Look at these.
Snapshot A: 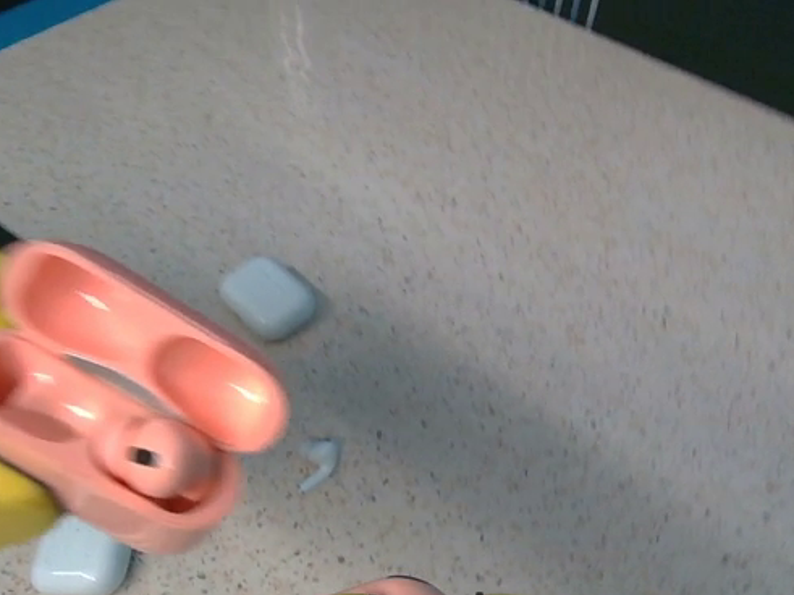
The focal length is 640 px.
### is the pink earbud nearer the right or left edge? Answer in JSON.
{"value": "left"}

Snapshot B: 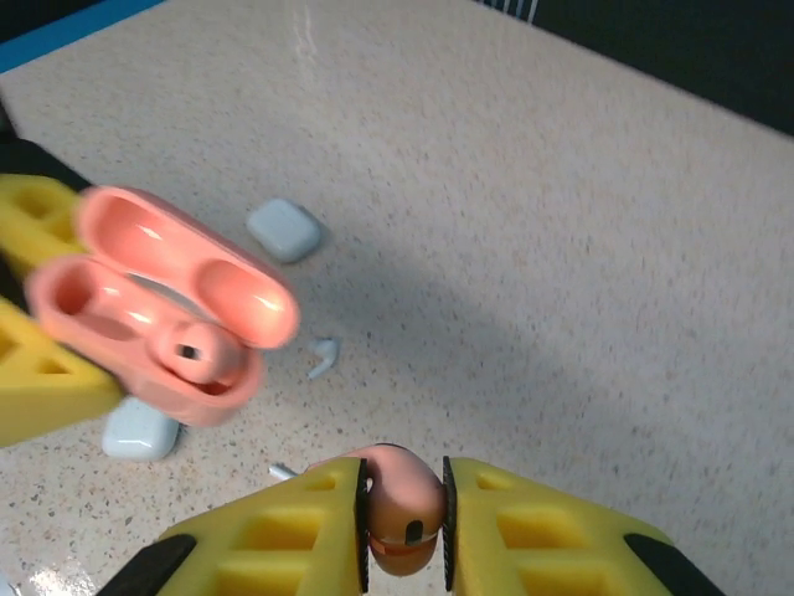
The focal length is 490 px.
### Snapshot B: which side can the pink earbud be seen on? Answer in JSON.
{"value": "left"}

